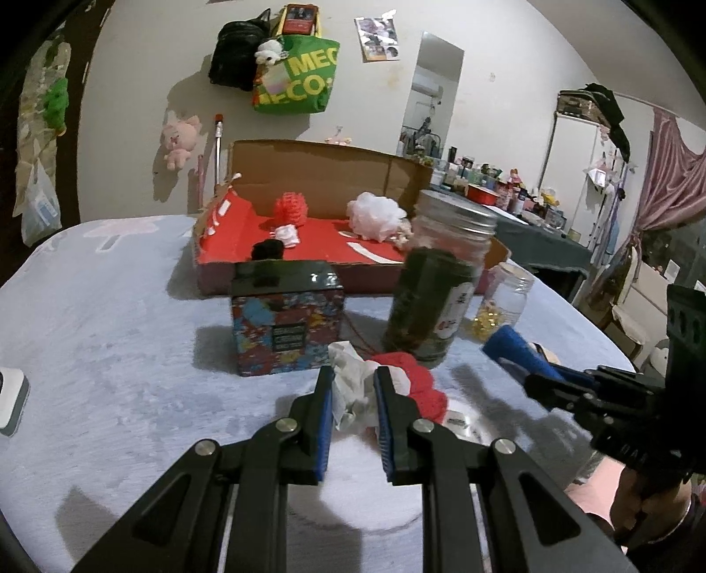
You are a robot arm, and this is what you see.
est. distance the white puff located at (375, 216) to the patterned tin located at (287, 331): 29 cm.
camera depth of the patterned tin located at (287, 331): 16 cm.
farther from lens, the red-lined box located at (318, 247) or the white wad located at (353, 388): The red-lined box.
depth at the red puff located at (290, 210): 36 cm.
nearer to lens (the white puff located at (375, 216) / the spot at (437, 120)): The white puff located at (375, 216).
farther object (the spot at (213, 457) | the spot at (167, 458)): The spot at (167, 458).
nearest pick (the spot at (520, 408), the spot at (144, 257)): The spot at (520, 408).
